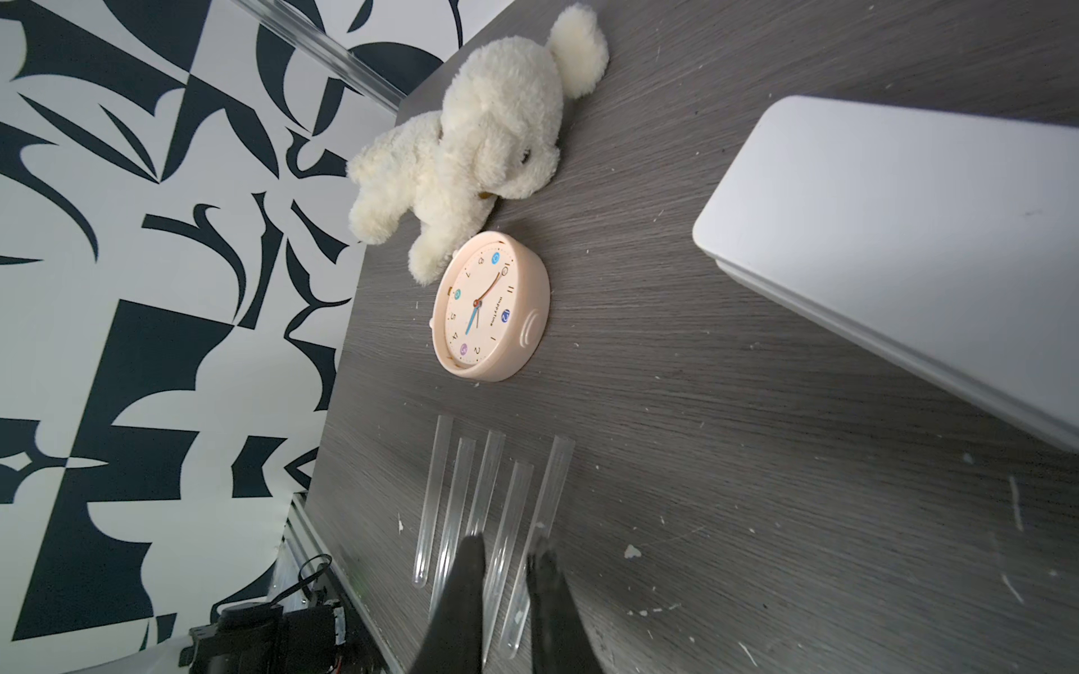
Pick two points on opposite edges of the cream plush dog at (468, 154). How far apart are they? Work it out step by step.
Real size ~ 27.5 cm
Edge pixels: (368, 243), (603, 35)
Apparent size = sqrt((603 - 368)**2 + (243 - 35)**2) = 314 px
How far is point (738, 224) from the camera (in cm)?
16.3
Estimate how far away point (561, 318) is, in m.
0.30
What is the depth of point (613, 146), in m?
0.30
